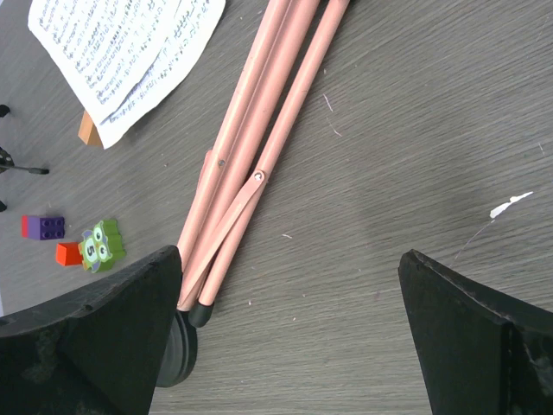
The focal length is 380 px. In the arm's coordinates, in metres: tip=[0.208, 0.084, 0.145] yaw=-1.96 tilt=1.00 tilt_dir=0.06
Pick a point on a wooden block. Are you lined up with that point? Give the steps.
Wooden block: pixel (89, 136)
Where the gripper would land if lowered vertically: (402, 235)
Offset right in the picture: about -0.369 m
Offset up in the picture: about 0.104 m
Picture right, in the arm's axes = (cos(yaw), sin(yaw)) = (cos(-1.96), sin(-1.96)) = (-0.379, -0.925)
Picture up, in the arm's axes = (-sin(yaw), cos(yaw)) = (0.925, -0.379)
Move = offset right * picture right + offset up * picture up = -0.369 * (-0.379, -0.925) + 0.104 * (0.925, -0.379) = (0.236, 0.302) m
Goal = tip + move = (0.208, 0.084) + (0.236, 0.302) = (0.444, 0.386) m
Length of the move = sqrt(0.236^2 + 0.302^2) = 0.383 m
Lined up (within 0.02 m)? 0.383 >= 0.02, so no
